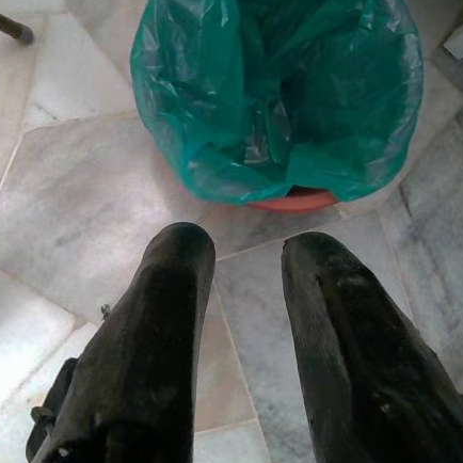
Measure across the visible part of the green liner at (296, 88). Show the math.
Physical size: about 27.4 cm
Endpoints: (132, 88), (422, 88)
Size in pixels = 422 - 132 = 290 px
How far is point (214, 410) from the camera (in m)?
0.65
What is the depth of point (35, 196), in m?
0.63
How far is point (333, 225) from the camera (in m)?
0.67
